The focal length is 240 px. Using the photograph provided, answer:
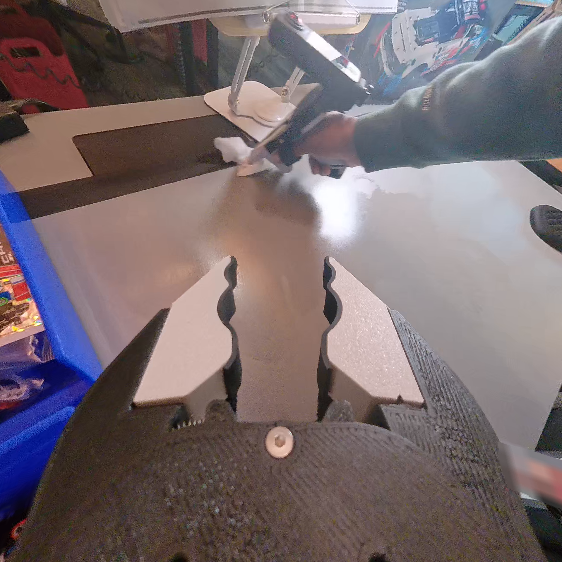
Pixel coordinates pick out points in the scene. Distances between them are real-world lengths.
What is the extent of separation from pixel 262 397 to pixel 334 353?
20.0 centimetres

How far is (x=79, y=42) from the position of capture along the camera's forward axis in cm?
161.1

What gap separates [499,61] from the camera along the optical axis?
19.4 centimetres

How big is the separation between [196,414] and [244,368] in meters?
0.198

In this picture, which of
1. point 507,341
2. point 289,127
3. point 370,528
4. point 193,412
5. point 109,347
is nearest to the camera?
point 370,528

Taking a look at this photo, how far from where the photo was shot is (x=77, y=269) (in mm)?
262

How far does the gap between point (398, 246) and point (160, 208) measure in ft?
1.223

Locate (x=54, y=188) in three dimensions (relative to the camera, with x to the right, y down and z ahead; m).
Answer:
(-0.290, -0.119, 0.301)

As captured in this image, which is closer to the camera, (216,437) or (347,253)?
(216,437)

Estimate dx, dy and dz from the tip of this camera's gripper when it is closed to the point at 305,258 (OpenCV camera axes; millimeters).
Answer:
(35, -19, 188)

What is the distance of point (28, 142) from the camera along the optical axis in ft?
1.064

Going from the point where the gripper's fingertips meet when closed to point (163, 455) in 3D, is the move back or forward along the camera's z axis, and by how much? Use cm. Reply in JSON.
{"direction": "back", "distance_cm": 10.5}

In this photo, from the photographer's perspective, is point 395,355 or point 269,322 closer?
point 395,355

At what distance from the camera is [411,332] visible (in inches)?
3.25

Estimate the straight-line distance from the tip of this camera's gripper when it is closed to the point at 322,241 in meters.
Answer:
0.225

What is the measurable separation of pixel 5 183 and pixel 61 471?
335 millimetres

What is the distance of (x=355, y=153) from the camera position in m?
0.311

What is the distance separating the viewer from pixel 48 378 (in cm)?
19.3

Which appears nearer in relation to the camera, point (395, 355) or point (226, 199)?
point (395, 355)

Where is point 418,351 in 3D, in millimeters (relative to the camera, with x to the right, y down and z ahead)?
(44, 23, 76)

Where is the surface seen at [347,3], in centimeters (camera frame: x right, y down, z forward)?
(9.9, -41.7, 35.5)

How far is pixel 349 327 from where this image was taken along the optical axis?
8.4cm

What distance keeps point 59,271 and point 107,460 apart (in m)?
0.294

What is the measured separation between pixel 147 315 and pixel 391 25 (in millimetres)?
699

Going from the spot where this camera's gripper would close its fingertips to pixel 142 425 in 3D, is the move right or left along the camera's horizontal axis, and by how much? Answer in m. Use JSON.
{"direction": "left", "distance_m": 0.033}

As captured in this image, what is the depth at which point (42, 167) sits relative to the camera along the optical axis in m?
0.311

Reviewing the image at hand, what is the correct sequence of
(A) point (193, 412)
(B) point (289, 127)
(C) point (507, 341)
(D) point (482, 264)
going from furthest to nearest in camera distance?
(D) point (482, 264), (C) point (507, 341), (B) point (289, 127), (A) point (193, 412)
